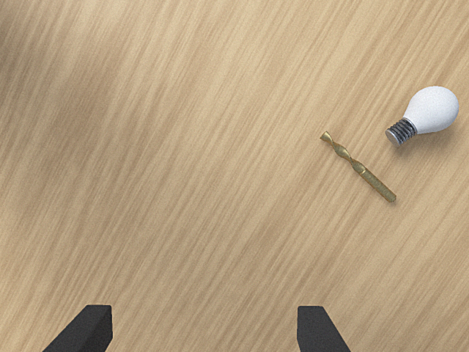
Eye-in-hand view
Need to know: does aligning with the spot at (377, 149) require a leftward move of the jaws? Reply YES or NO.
NO
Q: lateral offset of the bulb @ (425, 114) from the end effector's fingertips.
right 129 mm
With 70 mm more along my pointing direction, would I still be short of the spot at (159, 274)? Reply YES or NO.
YES
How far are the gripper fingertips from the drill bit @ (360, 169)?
167 mm
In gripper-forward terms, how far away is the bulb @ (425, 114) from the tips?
108 mm
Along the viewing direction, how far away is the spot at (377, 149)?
254 mm
